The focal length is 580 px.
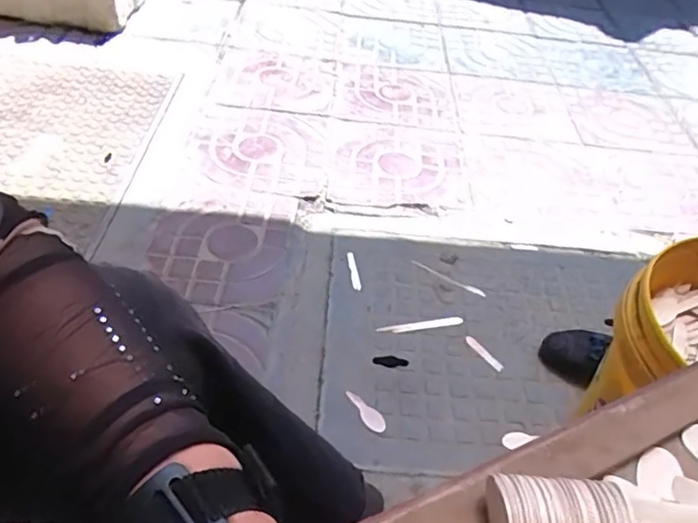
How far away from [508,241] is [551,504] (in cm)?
94.7

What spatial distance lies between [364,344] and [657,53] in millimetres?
1591

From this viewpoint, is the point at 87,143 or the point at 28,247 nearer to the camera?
the point at 28,247

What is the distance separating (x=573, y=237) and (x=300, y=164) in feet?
2.005

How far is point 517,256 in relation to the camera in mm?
1179

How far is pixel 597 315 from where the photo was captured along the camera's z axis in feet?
3.479

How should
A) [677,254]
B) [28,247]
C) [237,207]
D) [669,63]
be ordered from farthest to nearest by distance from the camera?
[669,63] → [237,207] → [677,254] → [28,247]

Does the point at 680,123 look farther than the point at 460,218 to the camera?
Yes

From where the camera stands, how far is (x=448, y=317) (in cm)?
103.1

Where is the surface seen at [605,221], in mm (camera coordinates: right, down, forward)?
(549, -86, 1245)

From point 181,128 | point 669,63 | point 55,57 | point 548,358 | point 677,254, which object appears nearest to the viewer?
point 677,254

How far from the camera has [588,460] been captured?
36.2cm

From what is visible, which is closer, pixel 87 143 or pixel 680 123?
pixel 87 143

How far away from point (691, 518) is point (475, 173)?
3.495 ft

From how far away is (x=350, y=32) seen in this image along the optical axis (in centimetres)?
177.7

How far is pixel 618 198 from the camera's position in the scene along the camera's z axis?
131.3cm

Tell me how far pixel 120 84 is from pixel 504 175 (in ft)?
3.201

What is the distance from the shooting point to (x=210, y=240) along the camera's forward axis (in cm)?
109.2

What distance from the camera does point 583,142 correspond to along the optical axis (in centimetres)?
150.7

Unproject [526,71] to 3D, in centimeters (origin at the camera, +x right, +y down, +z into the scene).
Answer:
(52.2, -56.1, 172.1)

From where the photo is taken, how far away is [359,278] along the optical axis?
3.597 ft

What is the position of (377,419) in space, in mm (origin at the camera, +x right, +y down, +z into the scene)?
(43, 239, 875)

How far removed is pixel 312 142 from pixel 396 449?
2.597 ft
